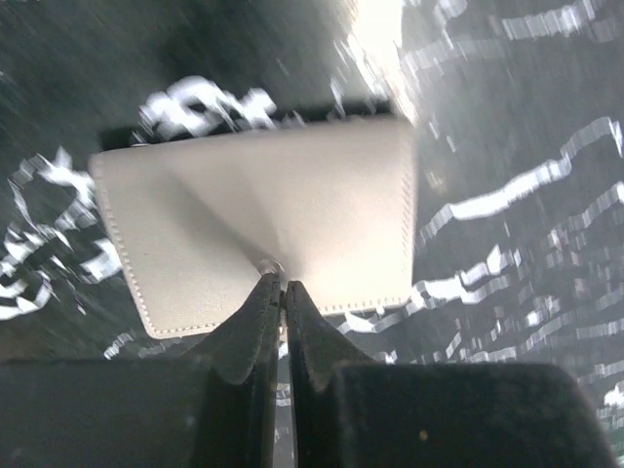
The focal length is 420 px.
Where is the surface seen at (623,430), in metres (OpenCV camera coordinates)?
(0.245, 0.155, 0.341)

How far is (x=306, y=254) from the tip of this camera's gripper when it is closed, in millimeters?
16

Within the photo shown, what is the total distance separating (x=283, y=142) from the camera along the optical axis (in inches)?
5.45

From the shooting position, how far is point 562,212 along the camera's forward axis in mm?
190

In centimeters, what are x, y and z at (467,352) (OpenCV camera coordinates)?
(8.9, 6.8, 24.6)

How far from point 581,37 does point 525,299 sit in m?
0.129

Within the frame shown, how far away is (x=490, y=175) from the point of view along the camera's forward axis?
173 millimetres

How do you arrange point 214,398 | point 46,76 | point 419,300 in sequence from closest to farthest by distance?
point 214,398, point 46,76, point 419,300

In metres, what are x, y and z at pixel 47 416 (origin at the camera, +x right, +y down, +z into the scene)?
(-0.019, 0.013, 0.029)

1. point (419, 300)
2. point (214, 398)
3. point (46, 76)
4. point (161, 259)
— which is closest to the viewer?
point (214, 398)

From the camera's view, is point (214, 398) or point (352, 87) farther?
point (352, 87)

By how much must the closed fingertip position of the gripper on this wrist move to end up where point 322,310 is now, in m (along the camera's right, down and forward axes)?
(0.015, 0.012, 0.021)

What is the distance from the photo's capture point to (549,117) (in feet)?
0.526

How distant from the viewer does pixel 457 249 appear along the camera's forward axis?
195 mm

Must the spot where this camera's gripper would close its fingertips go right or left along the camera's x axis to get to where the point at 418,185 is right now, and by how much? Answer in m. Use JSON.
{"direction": "right", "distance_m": 0.053}

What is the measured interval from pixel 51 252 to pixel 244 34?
0.116 meters

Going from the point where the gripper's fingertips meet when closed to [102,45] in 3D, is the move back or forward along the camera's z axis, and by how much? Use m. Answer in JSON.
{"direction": "back", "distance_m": 0.025}

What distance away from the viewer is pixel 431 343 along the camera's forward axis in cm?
23.6

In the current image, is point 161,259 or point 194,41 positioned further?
point 161,259

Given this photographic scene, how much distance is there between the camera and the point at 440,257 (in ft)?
0.645

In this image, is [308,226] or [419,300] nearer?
[308,226]

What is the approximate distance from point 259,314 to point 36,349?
0.511ft

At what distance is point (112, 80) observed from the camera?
0.130 m

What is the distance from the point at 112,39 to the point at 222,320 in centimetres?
10.9

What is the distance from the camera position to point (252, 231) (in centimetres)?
15.0

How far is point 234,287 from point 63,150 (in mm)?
78

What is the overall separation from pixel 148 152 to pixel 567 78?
14.8cm
